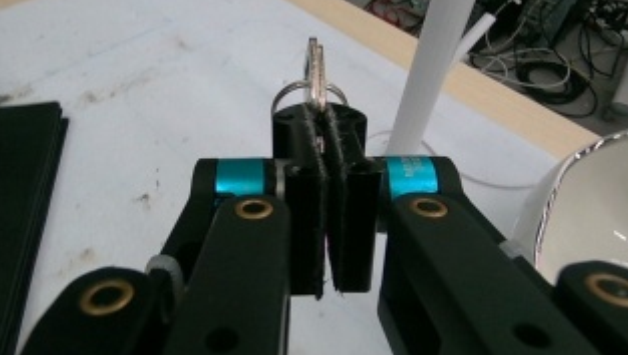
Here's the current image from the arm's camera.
1. Which sits in front relative to the camera, point <490, 335> or point <123, 93>? Use a full sentence.
Between point <490, 335> and point <123, 93>, the one that comes first in depth is point <490, 335>.
2. Can the camera see the white peg stand right now? Reply YES or NO.
YES
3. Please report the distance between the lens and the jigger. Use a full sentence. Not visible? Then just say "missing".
missing
